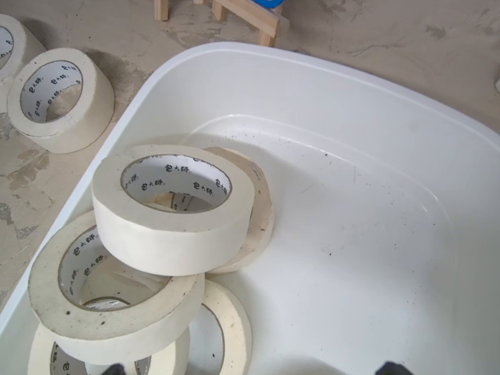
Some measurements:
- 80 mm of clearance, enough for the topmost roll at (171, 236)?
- Nope.
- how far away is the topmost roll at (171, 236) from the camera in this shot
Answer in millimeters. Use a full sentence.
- The depth of the topmost roll at (171, 236) is 175 mm.
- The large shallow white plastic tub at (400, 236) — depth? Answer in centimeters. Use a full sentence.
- The large shallow white plastic tub at (400, 236) is at a depth of 28.3 cm.
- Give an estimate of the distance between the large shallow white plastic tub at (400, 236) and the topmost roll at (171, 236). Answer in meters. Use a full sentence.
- distance from the large shallow white plastic tub at (400, 236) to the topmost roll at (171, 236) is roughly 0.226 m
